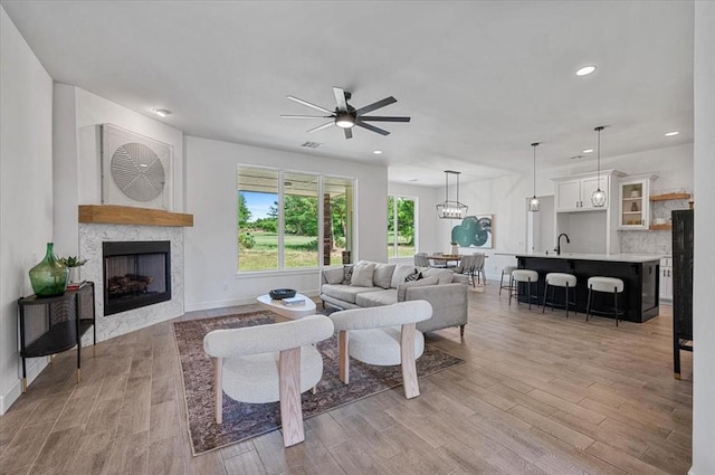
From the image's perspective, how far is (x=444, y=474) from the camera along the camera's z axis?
183 centimetres

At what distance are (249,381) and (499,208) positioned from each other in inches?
350

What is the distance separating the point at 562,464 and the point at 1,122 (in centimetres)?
452

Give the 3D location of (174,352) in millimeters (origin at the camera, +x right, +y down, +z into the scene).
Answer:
(-2041, 1285, 3721)

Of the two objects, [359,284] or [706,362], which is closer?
[706,362]

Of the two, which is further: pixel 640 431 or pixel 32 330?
pixel 32 330

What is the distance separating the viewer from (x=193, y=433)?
221 cm

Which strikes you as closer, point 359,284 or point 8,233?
point 8,233

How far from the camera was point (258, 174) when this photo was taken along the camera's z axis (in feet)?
21.1

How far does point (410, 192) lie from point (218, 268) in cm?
684

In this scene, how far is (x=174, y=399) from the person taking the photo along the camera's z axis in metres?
2.69

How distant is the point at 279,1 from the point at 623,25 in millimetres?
2659

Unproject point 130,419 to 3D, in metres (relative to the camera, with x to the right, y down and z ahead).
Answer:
(-1.63, 1.30, 2.39)

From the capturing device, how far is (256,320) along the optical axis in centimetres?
503

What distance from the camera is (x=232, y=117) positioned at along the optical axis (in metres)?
4.72

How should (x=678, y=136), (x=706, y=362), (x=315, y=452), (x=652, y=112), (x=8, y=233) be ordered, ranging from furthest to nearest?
(x=678, y=136) > (x=652, y=112) > (x=8, y=233) > (x=315, y=452) > (x=706, y=362)

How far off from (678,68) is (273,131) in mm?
4946

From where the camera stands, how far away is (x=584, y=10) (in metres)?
2.45

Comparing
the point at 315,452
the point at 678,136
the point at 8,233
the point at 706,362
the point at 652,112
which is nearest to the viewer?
the point at 706,362

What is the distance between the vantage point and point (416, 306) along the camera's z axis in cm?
266

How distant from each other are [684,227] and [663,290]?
4490mm

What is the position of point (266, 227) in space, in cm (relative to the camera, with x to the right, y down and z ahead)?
(-178, -20, 650)

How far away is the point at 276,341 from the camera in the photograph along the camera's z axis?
1992 mm
